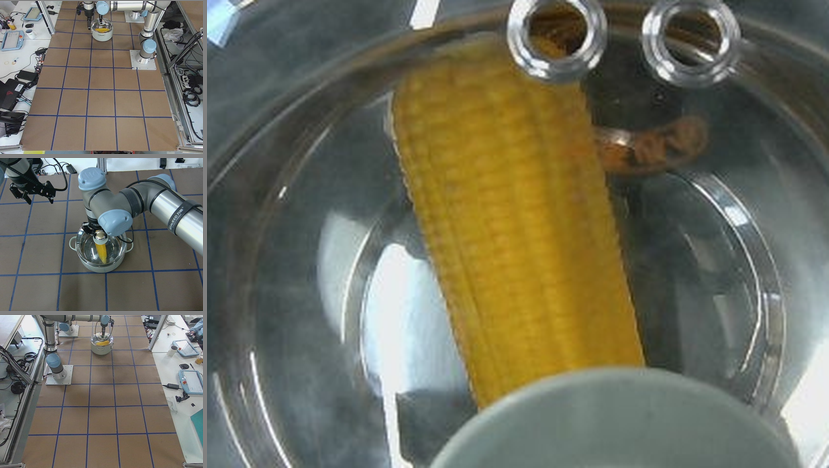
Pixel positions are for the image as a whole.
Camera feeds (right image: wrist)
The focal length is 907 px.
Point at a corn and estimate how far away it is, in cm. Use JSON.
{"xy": [512, 236], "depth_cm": 21.6}
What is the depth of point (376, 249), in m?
0.265
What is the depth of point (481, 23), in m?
0.186
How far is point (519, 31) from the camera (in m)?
0.183
